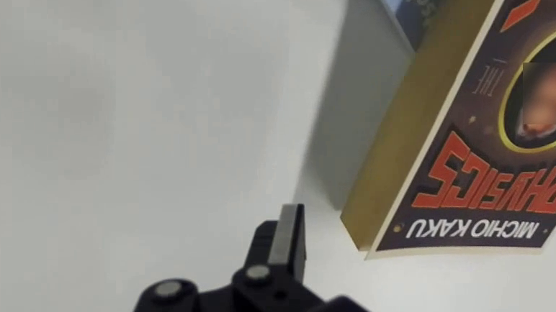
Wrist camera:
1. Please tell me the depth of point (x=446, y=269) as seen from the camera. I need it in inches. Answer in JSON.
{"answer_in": 11.5}
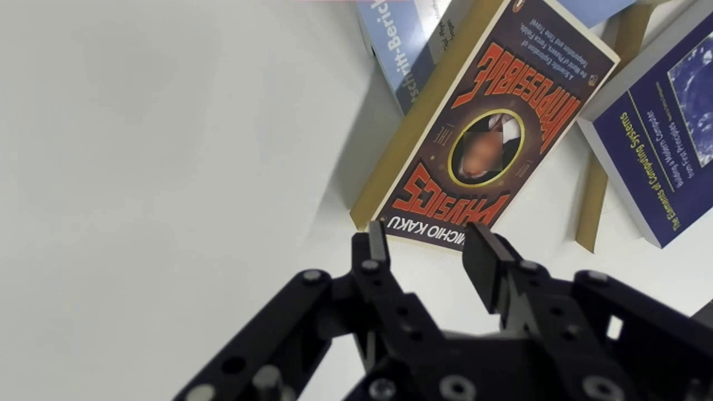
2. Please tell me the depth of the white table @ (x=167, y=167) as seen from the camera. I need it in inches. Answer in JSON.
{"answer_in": 10.5}
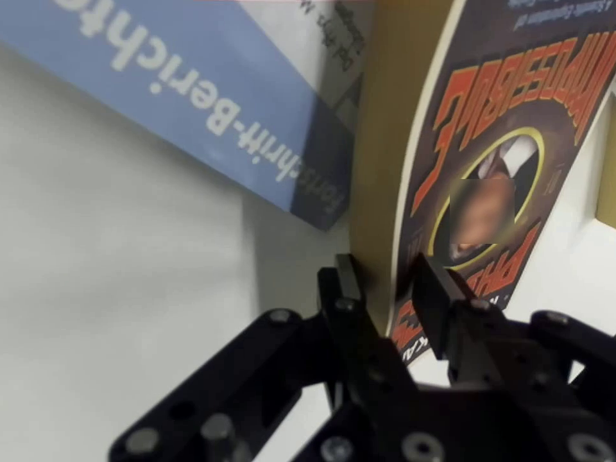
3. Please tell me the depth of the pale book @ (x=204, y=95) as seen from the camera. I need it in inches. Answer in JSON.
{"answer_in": 3.9}
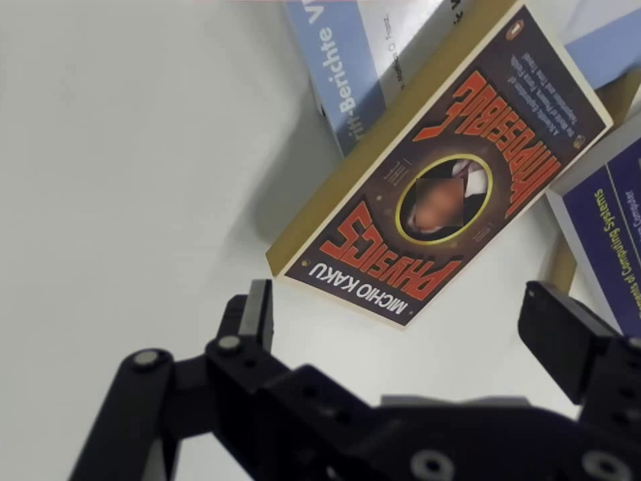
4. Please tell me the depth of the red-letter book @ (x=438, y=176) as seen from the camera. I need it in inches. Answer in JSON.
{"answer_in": 10.6}
